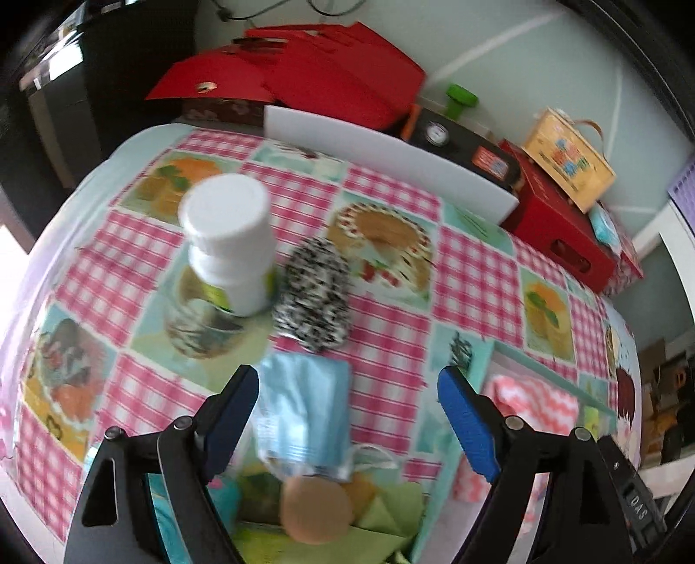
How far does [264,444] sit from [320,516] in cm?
6.3

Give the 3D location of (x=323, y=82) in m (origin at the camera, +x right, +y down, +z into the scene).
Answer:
(-0.031, -0.294, 0.274)

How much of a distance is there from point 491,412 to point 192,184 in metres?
0.33

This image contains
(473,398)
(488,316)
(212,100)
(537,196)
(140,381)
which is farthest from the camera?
(212,100)

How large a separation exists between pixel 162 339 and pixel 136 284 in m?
0.06

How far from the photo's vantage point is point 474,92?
16.43 inches

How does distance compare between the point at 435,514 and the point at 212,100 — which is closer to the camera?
the point at 435,514

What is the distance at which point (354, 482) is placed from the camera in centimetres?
16.0

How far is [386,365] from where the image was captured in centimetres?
20.9

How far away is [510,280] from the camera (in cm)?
28.5

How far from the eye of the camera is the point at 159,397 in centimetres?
15.7

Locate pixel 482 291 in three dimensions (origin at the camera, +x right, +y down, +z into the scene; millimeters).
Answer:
(149, -7, 266)

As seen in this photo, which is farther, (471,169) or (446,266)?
(471,169)

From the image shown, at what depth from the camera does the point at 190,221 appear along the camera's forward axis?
116 millimetres

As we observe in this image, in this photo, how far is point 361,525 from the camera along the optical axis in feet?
0.45

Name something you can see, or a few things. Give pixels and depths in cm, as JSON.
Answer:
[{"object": "pink-checked tablecloth", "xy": [391, 347], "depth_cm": 21.8}, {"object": "pale blue pleated face mask", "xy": [304, 412], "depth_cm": 15.9}, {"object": "white-capped plastic bottle", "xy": [230, 243], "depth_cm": 12.2}, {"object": "black-and-white spotted fabric scrunchie", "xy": [315, 300], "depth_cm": 18.3}]

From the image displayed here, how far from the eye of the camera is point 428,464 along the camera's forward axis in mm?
175

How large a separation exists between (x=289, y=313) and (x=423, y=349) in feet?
0.39
